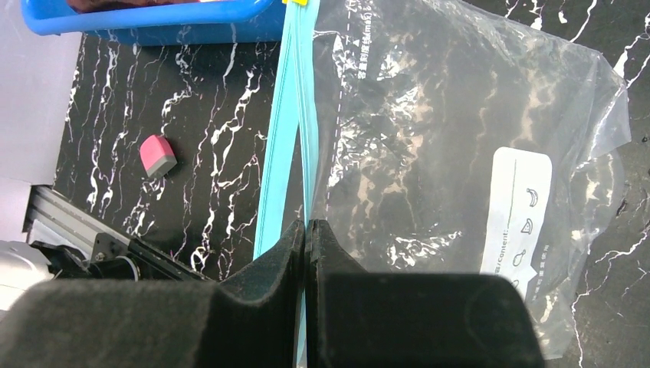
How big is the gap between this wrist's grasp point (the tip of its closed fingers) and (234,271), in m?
0.31

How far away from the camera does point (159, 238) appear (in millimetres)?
487

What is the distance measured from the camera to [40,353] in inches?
1.17

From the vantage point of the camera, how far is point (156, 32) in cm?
40.7

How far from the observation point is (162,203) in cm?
48.6

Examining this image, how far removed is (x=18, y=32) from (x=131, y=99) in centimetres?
21.5

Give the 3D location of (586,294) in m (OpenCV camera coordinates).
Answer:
(0.220, 0.090, 0.276)

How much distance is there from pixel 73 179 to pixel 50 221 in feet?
0.35

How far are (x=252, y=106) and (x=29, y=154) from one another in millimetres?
476

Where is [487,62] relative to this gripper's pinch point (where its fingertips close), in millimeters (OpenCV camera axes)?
(142, -121, 124)

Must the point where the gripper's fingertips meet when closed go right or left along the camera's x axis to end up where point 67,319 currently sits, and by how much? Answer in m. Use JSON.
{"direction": "left", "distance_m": 0.017}

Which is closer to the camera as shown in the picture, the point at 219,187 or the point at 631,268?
the point at 631,268

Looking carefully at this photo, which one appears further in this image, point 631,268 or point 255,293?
point 631,268

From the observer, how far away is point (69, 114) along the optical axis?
0.59m

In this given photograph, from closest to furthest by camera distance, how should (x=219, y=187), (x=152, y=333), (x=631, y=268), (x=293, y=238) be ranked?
(x=152, y=333)
(x=293, y=238)
(x=631, y=268)
(x=219, y=187)

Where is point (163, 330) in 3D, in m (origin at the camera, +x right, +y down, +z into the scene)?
(-0.015, 0.014, 0.031)

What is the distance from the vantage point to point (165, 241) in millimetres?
481

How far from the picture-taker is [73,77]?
23.01 inches

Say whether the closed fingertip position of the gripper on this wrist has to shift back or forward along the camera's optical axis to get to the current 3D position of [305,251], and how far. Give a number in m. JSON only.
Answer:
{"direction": "back", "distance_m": 0.024}

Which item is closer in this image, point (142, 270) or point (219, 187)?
point (219, 187)

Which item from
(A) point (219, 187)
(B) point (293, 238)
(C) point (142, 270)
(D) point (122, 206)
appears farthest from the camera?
(D) point (122, 206)

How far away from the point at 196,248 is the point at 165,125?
187 mm

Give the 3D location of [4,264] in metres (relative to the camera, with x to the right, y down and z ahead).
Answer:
(-0.320, 0.077, 0.329)

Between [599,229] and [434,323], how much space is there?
0.33 m

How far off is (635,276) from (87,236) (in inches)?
28.30

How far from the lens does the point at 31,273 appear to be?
1.145 feet

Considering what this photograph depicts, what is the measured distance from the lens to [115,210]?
1.741ft
